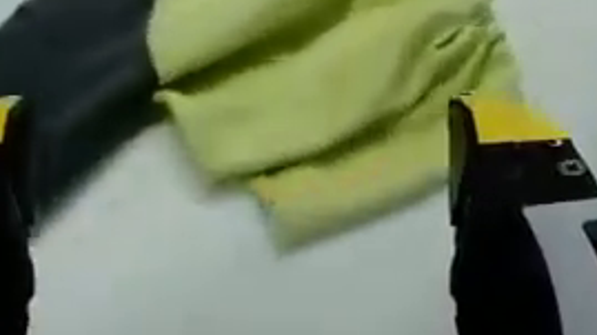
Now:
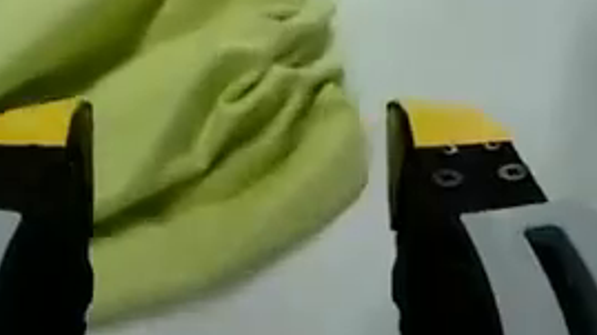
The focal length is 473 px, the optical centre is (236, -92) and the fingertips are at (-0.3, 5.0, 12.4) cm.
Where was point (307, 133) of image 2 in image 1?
[485, 77]
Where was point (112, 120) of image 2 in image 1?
[339, 65]
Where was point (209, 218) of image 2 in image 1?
[417, 140]
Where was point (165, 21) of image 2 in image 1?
out of view
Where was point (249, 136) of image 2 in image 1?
[448, 77]
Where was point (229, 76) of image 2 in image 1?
[435, 31]
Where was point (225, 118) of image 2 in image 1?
[432, 62]
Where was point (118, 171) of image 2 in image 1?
[357, 101]
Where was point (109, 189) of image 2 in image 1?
[352, 114]
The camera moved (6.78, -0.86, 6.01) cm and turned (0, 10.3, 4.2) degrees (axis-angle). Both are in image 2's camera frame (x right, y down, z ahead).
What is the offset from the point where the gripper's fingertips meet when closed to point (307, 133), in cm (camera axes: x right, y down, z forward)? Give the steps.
In image 1: (485, 77)
Lens distortion: too large to triangulate
Estimated depth ≈ 17.1 cm
Right of the camera ≈ 2.8 cm
Down from the camera ≈ 9.0 cm
Offset = (right, down, depth) - fingertips = (2.8, 9.0, 17.1) - (-0.3, 5.0, 12.4) = (3.1, 4.0, 4.7) cm
Between the fingers? no
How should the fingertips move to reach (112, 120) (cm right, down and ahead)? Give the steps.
In image 1: (339, 65)
Lens distortion: too large to triangulate
Estimated depth ≈ 17.4 cm
Right of the camera ≈ -5.1 cm
Down from the camera ≈ 8.7 cm
Offset = (right, down, depth) - fingertips = (-5.1, 8.7, 17.4) - (-0.3, 5.0, 12.4) = (-4.8, 3.7, 5.0) cm
Between the fingers? no
